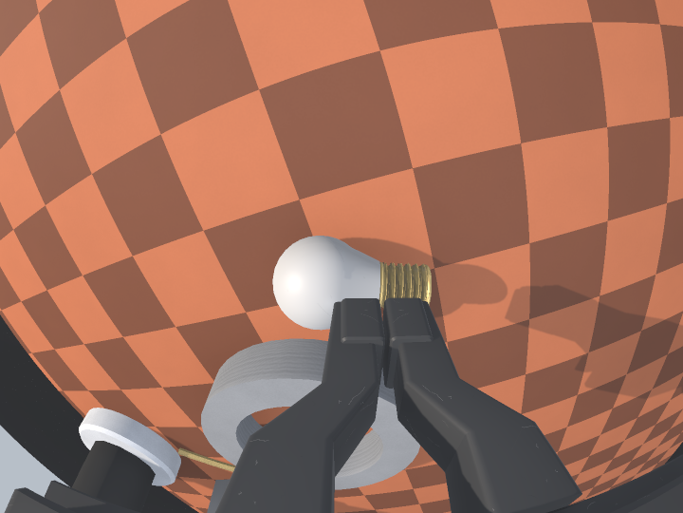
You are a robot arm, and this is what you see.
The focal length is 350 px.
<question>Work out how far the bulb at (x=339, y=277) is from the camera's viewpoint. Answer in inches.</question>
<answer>about 4.0 in</answer>
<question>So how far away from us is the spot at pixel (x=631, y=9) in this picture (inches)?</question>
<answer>about 2.9 in</answer>
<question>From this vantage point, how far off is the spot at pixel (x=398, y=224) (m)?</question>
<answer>about 0.123 m</answer>
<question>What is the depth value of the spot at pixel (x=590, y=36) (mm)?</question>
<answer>about 83 mm</answer>
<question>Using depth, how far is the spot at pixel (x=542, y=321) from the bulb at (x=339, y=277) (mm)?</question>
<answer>about 107 mm</answer>
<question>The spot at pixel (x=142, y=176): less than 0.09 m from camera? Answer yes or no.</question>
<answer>no</answer>
